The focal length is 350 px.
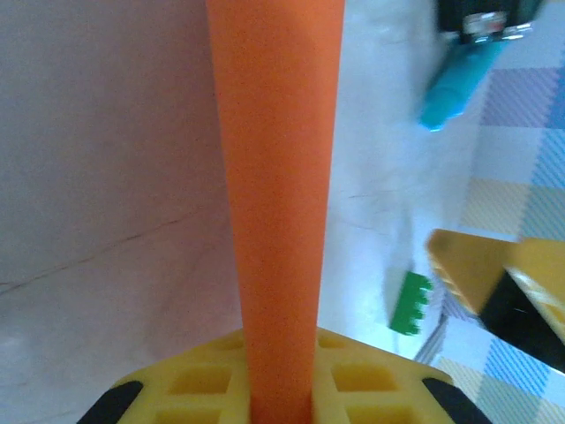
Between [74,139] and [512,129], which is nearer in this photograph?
[74,139]

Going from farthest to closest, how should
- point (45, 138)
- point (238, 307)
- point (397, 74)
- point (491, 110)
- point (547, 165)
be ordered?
point (491, 110) → point (547, 165) → point (397, 74) → point (238, 307) → point (45, 138)

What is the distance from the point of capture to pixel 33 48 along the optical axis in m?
0.082

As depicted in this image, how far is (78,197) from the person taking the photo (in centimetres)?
9.7

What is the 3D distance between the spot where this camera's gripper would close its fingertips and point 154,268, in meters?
0.055

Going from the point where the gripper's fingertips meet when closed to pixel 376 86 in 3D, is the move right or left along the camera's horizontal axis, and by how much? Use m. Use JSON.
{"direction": "right", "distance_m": 0.063}

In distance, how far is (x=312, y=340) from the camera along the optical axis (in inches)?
2.33

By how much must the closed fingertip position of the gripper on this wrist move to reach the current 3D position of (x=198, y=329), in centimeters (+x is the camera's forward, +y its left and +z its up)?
(5.2, 3.4, -1.4)

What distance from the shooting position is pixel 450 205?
1.533 feet

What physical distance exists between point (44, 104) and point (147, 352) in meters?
0.090

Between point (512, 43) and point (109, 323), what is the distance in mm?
650

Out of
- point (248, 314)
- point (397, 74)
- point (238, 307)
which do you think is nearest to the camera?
point (248, 314)

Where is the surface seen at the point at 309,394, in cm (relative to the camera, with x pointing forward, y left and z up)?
(6.1, -0.6, -3.2)

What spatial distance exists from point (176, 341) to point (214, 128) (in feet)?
0.276

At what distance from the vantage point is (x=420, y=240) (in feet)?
1.271

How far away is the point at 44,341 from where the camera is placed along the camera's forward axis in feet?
0.321

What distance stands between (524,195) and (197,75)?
0.591 meters

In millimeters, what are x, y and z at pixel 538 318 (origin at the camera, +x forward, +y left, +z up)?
(214, -163, -66)

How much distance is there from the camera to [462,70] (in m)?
0.294

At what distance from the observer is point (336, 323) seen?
0.837 ft

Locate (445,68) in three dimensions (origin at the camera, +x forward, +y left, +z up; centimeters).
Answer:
(30.8, -15.0, 13.0)

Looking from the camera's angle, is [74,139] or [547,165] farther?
[547,165]

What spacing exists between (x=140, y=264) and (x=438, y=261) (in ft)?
0.664

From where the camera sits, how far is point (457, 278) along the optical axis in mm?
240

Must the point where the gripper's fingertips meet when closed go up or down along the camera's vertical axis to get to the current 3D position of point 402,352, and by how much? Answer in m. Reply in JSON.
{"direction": "down", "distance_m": 0.138}

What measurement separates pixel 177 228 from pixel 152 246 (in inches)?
0.44
